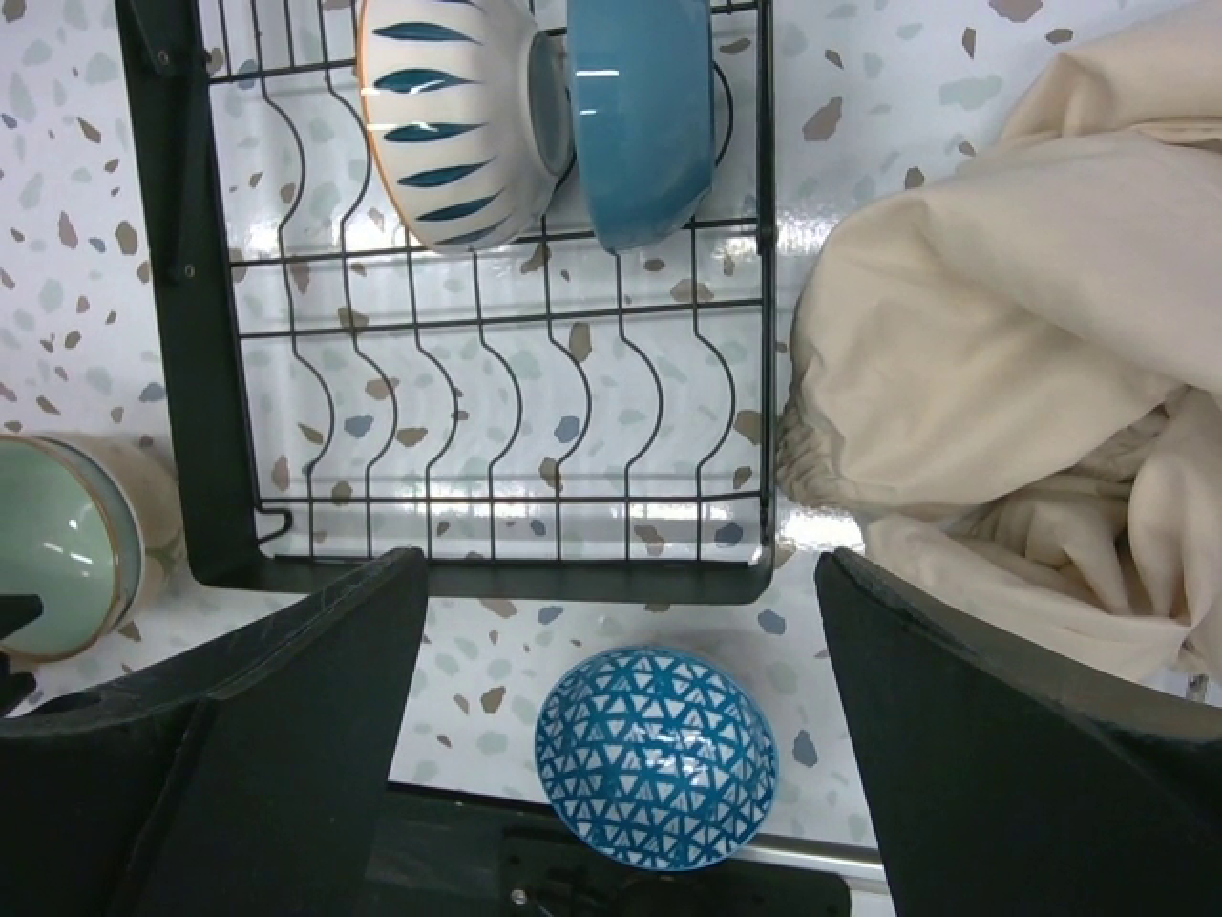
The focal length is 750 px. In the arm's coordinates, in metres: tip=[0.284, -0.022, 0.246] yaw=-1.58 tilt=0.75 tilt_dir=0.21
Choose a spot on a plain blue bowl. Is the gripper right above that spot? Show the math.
Plain blue bowl: at (638, 52)
Going straight down, the gripper lands at: (718, 435)
Error right in the image ≈ -0.018 m
Error up in the image ≈ 0.139 m
Image right, in the arm's axes = (cos(yaw), sin(yaw)) = (cos(-1.58), sin(-1.58)) = (-0.009, -1.000)
Image up, in the arm's axes = (-sin(yaw), cos(yaw)) = (1.000, -0.009)
Move = error right * image right + error up * image up = -0.018 * (-0.009, -1.000) + 0.139 * (1.000, -0.009) = (0.139, 0.017) m
Target = tip + move = (0.284, -0.022) + (0.139, 0.017) = (0.423, -0.005) m
Distance to move = sqrt(0.139^2 + 0.017^2) = 0.140 m
Lined up (within 0.02 m)? 0.140 >= 0.02, so no
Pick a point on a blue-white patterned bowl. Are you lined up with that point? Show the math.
Blue-white patterned bowl: at (655, 753)
Going straight down, the gripper lands at: (718, 435)
Error right in the image ≈ -0.030 m
Error up in the image ≈ -0.172 m
Image right, in the arm's axes = (cos(yaw), sin(yaw)) = (cos(-1.58), sin(-1.58)) = (-0.009, -1.000)
Image up, in the arm's axes = (-sin(yaw), cos(yaw)) = (1.000, -0.009)
Move = error right * image right + error up * image up = -0.030 * (-0.009, -1.000) + (-0.172) * (1.000, -0.009) = (-0.172, 0.032) m
Target = tip + move = (0.284, -0.022) + (-0.172, 0.032) = (0.112, 0.010) m
Distance to move = sqrt((-0.172)^2 + 0.032^2) = 0.175 m
Lined up (within 0.02 m)? 0.175 >= 0.02, so no
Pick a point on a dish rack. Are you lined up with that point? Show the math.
Dish rack: at (541, 411)
Going straight down, the gripper lands at: (718, 435)
Error right in the image ≈ -0.093 m
Error up in the image ≈ 0.010 m
Image right, in the arm's axes = (cos(yaw), sin(yaw)) = (cos(-1.58), sin(-1.58)) = (-0.009, -1.000)
Image up, in the arm's axes = (-sin(yaw), cos(yaw)) = (1.000, -0.009)
Move = error right * image right + error up * image up = -0.093 * (-0.009, -1.000) + 0.010 * (1.000, -0.009) = (0.011, 0.093) m
Target = tip + move = (0.284, -0.022) + (0.011, 0.093) = (0.295, 0.071) m
Distance to move = sqrt(0.011^2 + 0.093^2) = 0.094 m
Lined up (within 0.02 m)? 0.094 >= 0.02, so no
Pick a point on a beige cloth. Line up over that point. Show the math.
Beige cloth: at (1007, 329)
Going straight down, the gripper lands at: (718, 435)
Error right in the image ≈ 0.115 m
Error up in the image ≈ 0.050 m
Image right, in the arm's axes = (cos(yaw), sin(yaw)) = (cos(-1.58), sin(-1.58)) = (-0.009, -1.000)
Image up, in the arm's axes = (-sin(yaw), cos(yaw)) = (1.000, -0.009)
Move = error right * image right + error up * image up = 0.115 * (-0.009, -1.000) + 0.050 * (1.000, -0.009) = (0.049, -0.115) m
Target = tip + move = (0.284, -0.022) + (0.049, -0.115) = (0.333, -0.137) m
Distance to move = sqrt(0.049^2 + (-0.115)^2) = 0.125 m
Lined up before the move (within 0.02 m)? 0.125 >= 0.02, so no
